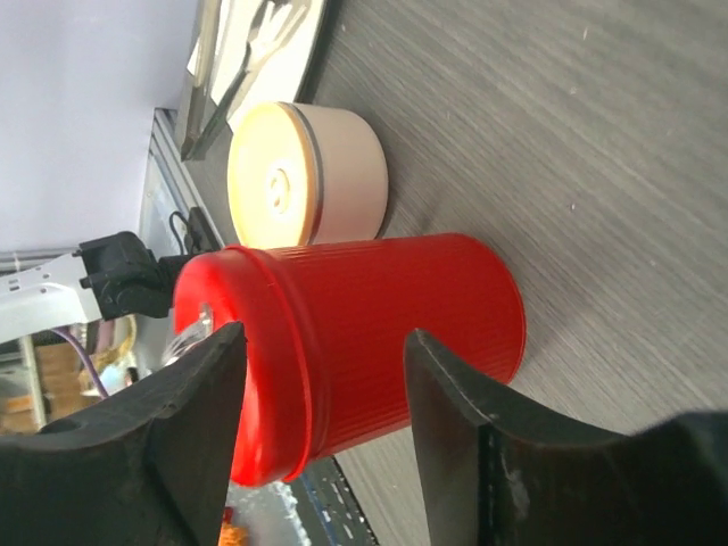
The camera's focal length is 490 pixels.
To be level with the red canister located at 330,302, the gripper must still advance 42 millimeters.
